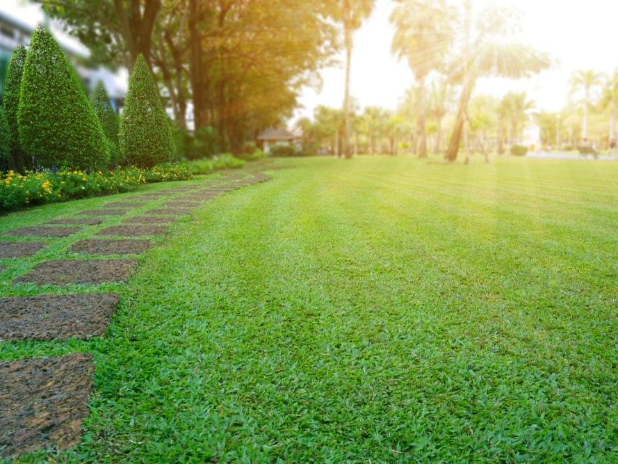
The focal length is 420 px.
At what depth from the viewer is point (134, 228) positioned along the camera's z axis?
5257mm

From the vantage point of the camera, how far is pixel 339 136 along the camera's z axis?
68.5 m

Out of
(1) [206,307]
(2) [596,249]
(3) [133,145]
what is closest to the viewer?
(1) [206,307]

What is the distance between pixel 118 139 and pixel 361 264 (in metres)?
10.4

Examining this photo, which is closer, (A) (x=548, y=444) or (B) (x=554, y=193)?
(A) (x=548, y=444)

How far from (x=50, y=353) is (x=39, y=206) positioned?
584cm

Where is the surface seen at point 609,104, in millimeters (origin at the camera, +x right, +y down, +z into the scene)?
(43678, -18607, 59751)

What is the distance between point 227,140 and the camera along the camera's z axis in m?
26.3

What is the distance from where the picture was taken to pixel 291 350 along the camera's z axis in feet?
8.20

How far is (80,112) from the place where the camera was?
897cm

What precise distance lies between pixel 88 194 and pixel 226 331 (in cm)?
697

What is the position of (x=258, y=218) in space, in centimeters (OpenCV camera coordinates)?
(-71, -19, 601)

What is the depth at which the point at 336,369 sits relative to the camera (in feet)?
7.56

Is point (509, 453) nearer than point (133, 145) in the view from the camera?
Yes

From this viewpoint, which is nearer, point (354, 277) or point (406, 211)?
point (354, 277)

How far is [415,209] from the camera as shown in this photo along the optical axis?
684cm

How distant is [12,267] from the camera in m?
3.77

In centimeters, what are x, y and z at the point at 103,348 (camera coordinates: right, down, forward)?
(-119, 68, 247)

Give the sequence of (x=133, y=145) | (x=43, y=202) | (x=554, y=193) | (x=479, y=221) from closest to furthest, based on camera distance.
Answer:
(x=479, y=221)
(x=43, y=202)
(x=554, y=193)
(x=133, y=145)

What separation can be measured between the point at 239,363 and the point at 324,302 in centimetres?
94

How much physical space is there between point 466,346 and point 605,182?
37.3 feet

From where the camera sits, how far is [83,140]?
353 inches

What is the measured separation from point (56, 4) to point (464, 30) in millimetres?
21879
